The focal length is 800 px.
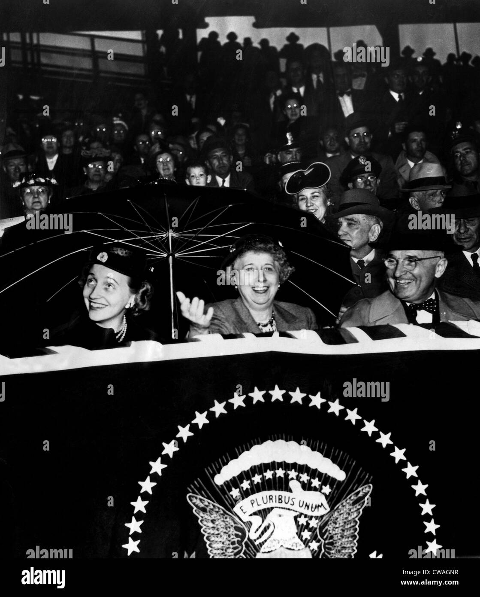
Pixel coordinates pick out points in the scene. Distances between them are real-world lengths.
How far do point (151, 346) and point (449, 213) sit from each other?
2642 mm

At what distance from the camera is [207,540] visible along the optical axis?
11.5ft

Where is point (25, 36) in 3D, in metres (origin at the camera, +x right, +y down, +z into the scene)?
(-1.85, -2.25, 6.89)

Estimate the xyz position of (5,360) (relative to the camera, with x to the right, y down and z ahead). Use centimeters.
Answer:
(-103, 27, 353)

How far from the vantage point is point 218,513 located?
352 cm

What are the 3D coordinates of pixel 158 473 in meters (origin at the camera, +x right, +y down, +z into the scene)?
(-0.36, 0.77, 3.51)

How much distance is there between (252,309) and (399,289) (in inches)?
34.6

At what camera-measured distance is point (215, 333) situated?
14.4 ft

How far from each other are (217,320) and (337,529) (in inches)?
54.3

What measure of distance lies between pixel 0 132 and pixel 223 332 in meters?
3.33

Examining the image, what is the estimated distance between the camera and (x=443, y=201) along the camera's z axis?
229 inches

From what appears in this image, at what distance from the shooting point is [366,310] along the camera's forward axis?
4.76 meters

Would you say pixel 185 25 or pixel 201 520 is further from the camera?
pixel 185 25

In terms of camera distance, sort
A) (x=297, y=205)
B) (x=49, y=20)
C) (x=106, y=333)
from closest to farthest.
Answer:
(x=106, y=333)
(x=297, y=205)
(x=49, y=20)

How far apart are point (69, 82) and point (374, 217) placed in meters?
3.12

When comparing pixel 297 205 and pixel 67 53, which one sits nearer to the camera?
pixel 297 205

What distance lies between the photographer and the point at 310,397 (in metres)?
3.59

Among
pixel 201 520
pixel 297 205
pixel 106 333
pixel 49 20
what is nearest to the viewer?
pixel 201 520

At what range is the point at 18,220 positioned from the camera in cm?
547

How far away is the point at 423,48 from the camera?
23.7 feet

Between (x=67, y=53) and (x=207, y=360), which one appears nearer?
(x=207, y=360)

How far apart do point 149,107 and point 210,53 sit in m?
0.77

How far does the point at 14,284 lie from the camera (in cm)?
387
